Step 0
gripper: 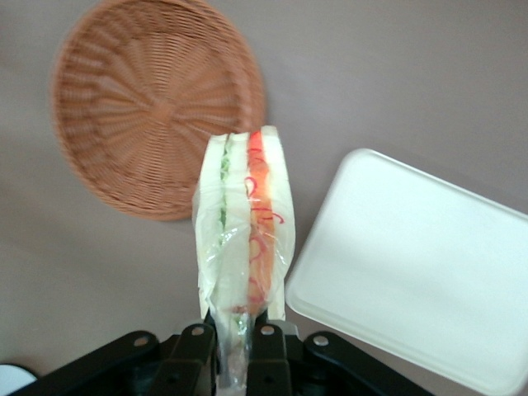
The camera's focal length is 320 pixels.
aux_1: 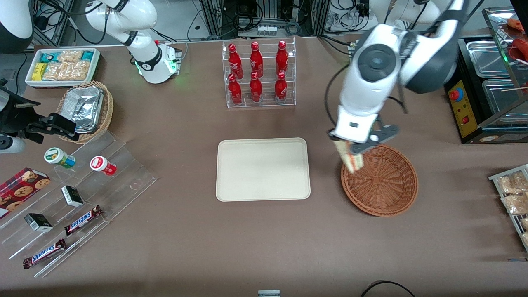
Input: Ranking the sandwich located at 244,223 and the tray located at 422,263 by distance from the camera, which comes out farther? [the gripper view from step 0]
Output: The tray
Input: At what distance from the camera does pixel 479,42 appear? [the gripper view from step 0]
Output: About 0.416 m
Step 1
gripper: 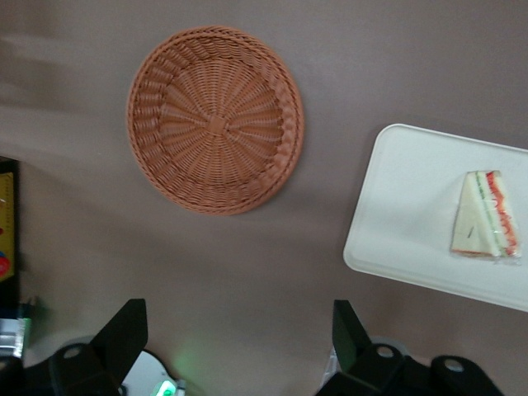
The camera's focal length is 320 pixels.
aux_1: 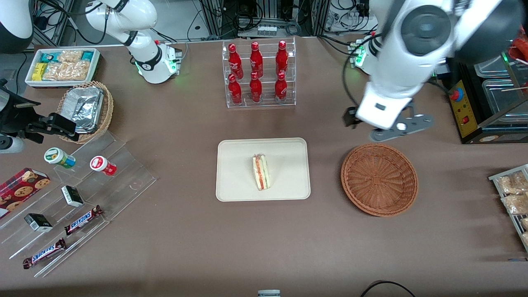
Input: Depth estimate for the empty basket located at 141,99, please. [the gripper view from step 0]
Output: About 0.459 m
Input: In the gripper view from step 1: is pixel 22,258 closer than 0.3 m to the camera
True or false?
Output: False
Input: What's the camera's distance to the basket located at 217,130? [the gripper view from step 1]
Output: About 0.550 m
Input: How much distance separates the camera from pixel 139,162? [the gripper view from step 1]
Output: About 0.547 m
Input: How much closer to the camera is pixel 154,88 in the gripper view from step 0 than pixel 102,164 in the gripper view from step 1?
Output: 0.158 m
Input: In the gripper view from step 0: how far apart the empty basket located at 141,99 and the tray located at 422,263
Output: About 0.473 m
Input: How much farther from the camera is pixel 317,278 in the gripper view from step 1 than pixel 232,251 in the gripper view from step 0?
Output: 0.450 m
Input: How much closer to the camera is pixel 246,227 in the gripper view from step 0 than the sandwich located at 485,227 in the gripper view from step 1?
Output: 0.321 m
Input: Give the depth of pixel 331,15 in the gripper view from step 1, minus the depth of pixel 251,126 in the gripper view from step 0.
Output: 0.081 m
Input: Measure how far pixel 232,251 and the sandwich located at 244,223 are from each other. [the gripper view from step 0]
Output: About 0.017 m
